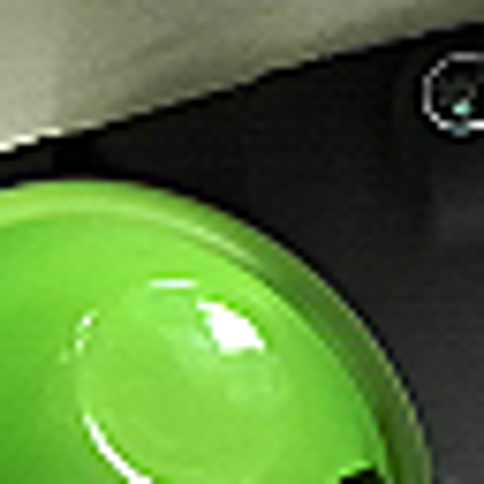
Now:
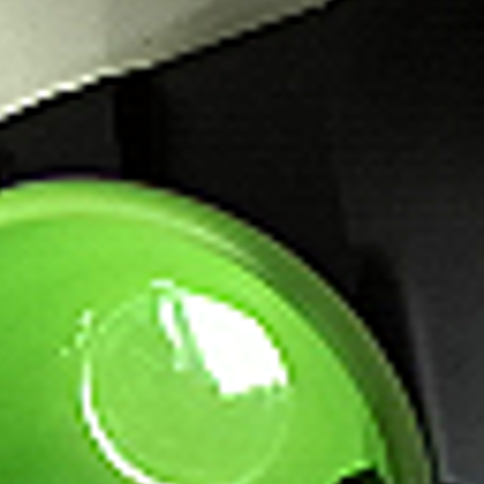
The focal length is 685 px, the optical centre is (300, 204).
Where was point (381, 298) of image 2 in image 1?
hidden
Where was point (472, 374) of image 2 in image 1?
hidden
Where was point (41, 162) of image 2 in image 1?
out of view
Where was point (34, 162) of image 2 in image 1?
out of view
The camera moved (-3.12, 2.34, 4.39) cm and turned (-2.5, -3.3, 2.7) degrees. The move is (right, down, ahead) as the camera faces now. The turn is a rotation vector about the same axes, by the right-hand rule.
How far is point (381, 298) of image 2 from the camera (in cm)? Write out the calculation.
Match in image 1: hidden, so can't triangulate
Depth by eye ≈ 44.5 cm
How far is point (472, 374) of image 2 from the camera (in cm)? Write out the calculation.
Match in image 1: hidden, so can't triangulate
Depth by eye ≈ 42.4 cm
